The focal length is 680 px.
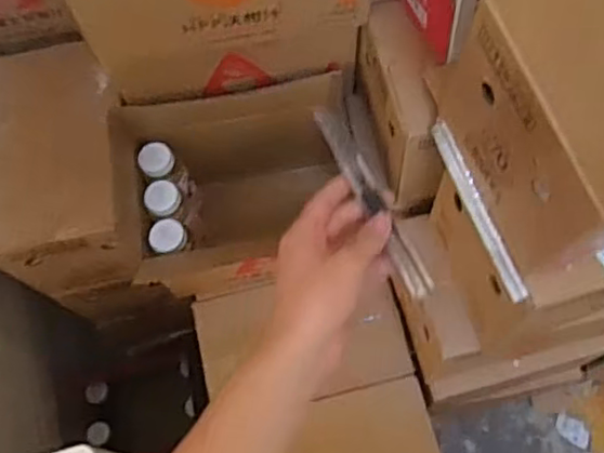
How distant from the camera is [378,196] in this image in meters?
0.532

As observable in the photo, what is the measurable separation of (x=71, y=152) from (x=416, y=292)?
49.3cm

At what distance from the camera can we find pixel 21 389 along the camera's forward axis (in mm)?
1041

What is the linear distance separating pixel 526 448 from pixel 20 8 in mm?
1170

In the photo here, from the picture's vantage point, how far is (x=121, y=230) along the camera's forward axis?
83.0 cm

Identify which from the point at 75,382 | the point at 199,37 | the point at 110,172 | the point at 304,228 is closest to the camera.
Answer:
the point at 304,228

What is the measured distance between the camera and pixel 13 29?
2.905 feet

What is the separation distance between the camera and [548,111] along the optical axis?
0.425m

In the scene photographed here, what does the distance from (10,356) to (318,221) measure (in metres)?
0.690

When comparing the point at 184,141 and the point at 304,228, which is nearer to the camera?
the point at 304,228

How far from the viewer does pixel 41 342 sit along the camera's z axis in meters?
1.187

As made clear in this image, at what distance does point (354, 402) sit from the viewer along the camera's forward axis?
3.180 feet

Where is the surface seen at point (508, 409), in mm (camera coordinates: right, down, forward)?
(415, 361, 1384)

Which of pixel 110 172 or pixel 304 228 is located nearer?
pixel 304 228

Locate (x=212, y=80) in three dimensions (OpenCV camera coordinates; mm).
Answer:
(-102, -171, 794)

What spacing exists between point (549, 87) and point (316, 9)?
0.993 feet

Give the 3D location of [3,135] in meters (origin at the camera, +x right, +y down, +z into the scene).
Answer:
(-0.351, -0.112, 0.852)

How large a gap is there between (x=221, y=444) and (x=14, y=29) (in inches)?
26.81

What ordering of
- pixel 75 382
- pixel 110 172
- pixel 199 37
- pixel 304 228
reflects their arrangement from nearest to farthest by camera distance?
1. pixel 304 228
2. pixel 199 37
3. pixel 110 172
4. pixel 75 382

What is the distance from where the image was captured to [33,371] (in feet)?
3.636

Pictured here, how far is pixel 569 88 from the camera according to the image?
0.404 m

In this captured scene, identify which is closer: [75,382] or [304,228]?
[304,228]

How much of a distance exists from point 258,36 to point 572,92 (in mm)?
366
